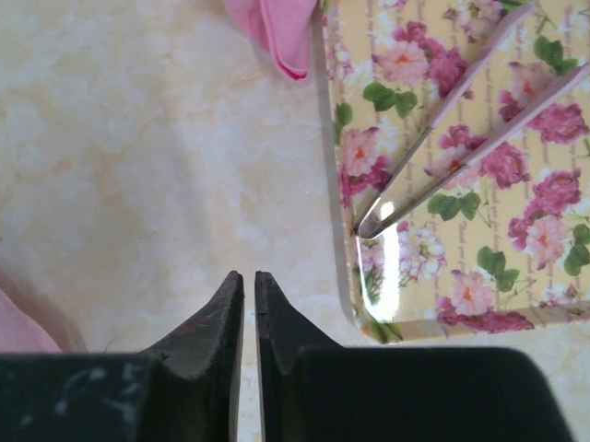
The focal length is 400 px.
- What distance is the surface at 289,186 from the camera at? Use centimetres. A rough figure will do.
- Approx. 28 centimetres.
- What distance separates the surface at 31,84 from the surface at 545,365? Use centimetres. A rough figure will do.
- Approx. 42 centimetres.
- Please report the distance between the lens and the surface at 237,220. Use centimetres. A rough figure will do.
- Approx. 28 centimetres.
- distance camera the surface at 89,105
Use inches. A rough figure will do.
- Approx. 10 inches.
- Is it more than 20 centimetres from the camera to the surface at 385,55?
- Yes.
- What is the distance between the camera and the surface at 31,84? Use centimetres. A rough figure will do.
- Approx. 26 centimetres.
